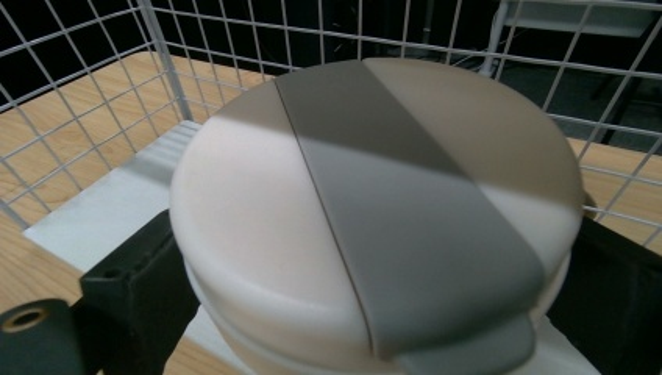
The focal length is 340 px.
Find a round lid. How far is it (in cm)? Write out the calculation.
Location: (378, 192)
Opposite edges: (172, 215), (580, 215)
Span in pixels = 580 - 172 = 408 px
Physical span ≈ 7.0 cm
Depth = focal length * physical span / span in pixels = 340 * 7.0 / 408 = 5.8 cm
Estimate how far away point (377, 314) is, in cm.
4.6
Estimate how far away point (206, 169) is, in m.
0.07
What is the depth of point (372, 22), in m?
1.45
